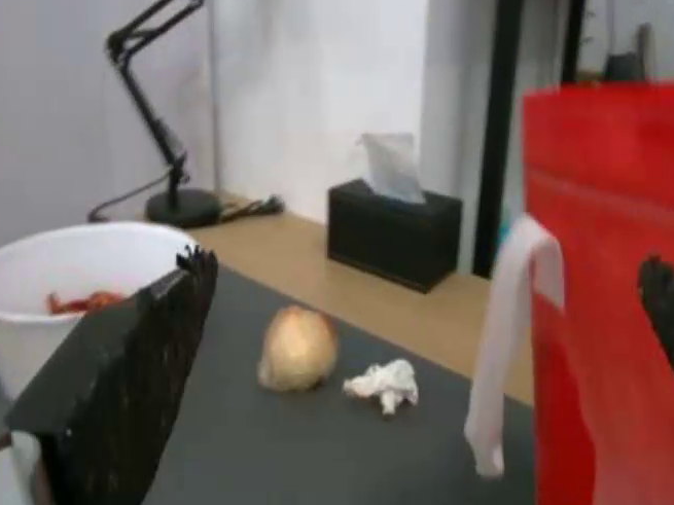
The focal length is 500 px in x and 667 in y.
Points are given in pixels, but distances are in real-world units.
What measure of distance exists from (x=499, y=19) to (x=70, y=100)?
3.287 ft

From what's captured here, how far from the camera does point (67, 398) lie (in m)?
0.080

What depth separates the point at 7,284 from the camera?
58.4cm

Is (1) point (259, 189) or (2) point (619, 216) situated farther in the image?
(1) point (259, 189)

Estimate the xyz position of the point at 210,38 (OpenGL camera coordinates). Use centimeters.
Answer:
(-27.2, 35.0, -113.1)

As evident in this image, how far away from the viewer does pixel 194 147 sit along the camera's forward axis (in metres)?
1.191

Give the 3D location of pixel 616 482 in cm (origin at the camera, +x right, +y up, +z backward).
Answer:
(10.5, -6.5, -17.6)

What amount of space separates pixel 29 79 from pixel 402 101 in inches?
33.57

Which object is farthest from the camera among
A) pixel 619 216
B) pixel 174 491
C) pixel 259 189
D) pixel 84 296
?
pixel 259 189

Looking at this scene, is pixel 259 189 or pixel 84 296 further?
pixel 259 189

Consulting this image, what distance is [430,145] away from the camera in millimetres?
922

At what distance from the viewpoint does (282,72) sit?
105.0cm

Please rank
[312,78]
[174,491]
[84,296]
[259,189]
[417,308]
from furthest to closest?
[259,189] → [312,78] → [417,308] → [84,296] → [174,491]

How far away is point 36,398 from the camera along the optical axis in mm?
81

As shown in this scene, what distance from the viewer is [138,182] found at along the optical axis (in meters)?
1.362

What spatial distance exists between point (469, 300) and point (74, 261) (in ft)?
1.776

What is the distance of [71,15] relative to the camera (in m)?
1.223

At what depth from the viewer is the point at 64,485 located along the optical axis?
0.248 feet

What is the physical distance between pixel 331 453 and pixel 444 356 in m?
0.208

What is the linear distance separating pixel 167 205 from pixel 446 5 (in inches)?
23.67

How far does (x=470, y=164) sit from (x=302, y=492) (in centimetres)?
74.9

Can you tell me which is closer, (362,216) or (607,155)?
(607,155)

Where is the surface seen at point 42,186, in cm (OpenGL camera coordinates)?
(-68.1, 11.4, -123.5)
